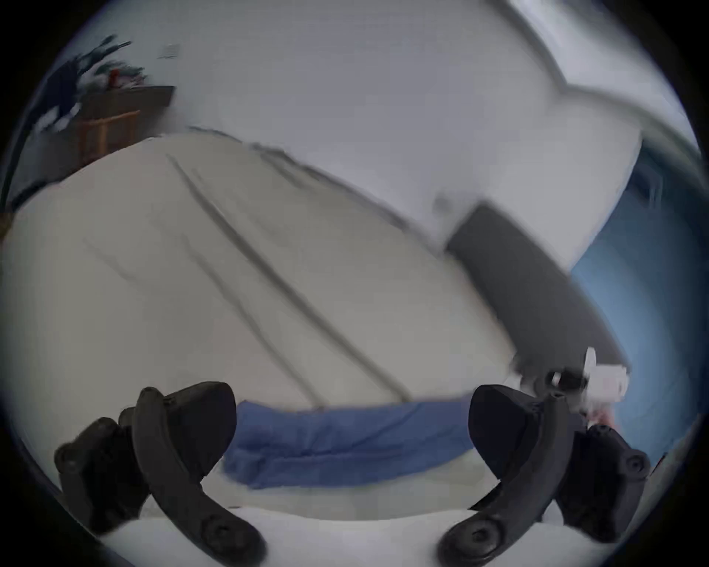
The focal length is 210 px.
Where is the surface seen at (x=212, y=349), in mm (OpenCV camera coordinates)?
(-208, 95, 251)

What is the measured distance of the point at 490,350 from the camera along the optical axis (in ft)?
2.999

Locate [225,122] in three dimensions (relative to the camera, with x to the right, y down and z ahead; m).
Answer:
(-0.764, -0.953, 0.833)

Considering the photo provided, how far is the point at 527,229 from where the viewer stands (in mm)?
1094

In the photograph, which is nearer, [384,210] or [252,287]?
[252,287]

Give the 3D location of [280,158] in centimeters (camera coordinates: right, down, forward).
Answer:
(-44.8, -75.8, 106.3)

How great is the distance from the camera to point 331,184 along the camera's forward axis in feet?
4.005

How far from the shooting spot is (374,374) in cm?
41.2

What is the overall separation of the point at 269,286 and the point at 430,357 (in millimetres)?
482

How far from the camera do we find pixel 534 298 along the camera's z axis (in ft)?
2.788

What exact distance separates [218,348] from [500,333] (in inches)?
49.27

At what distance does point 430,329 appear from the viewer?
27.12 inches

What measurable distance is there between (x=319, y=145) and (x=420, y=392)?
1285 millimetres

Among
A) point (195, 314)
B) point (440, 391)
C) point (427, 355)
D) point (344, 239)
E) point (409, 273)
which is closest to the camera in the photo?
point (195, 314)

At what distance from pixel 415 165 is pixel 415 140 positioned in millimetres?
163

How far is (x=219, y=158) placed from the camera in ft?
2.238

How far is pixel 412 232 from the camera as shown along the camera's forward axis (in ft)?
4.980

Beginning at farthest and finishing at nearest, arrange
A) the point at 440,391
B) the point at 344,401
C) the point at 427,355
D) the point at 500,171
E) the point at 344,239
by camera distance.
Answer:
the point at 500,171
the point at 344,239
the point at 427,355
the point at 440,391
the point at 344,401

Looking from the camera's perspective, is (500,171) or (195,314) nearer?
(195,314)

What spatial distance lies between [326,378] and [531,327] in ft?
3.523

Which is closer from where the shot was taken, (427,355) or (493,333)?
(427,355)

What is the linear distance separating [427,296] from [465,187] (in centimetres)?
99.2

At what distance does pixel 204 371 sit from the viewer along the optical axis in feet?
0.731
